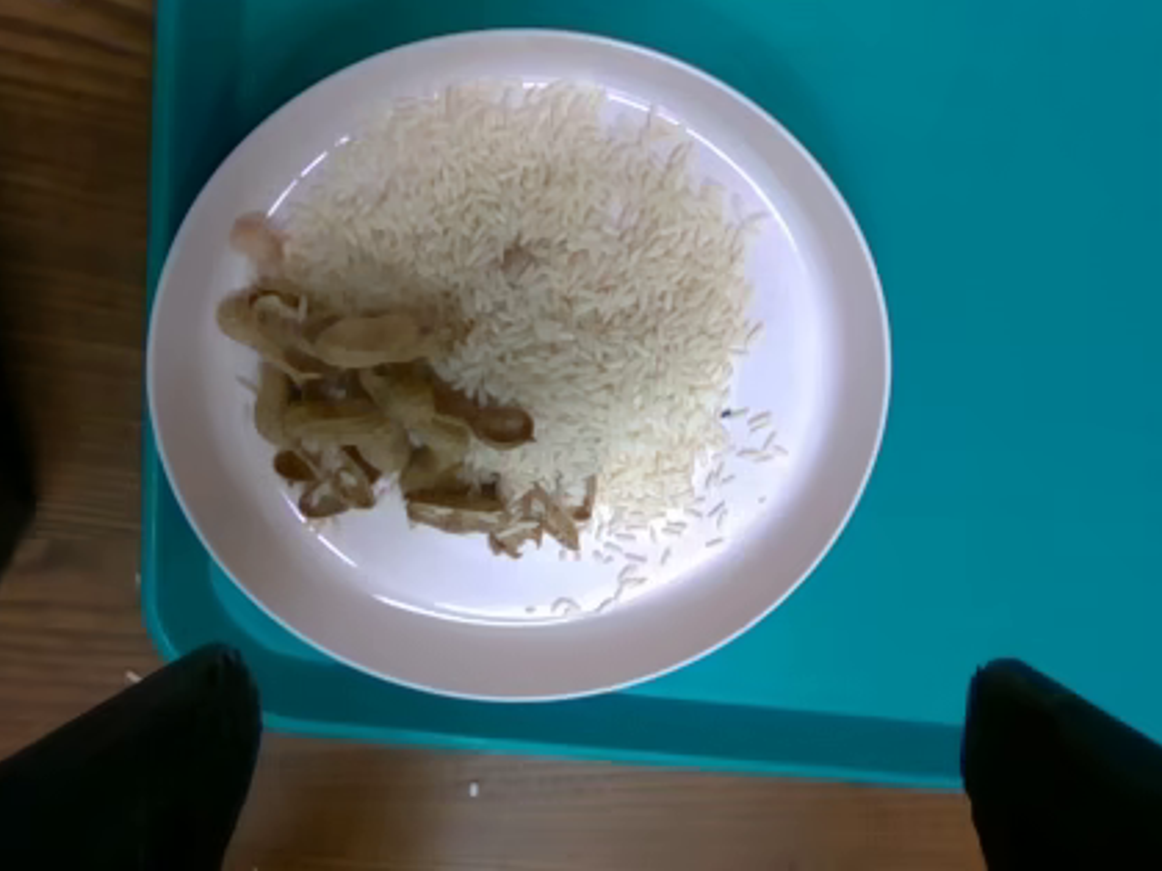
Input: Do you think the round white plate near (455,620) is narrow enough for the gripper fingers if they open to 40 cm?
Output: Yes
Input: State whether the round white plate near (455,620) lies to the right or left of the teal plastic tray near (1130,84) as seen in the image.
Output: Left
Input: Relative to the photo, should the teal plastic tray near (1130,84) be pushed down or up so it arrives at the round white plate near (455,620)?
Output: Down
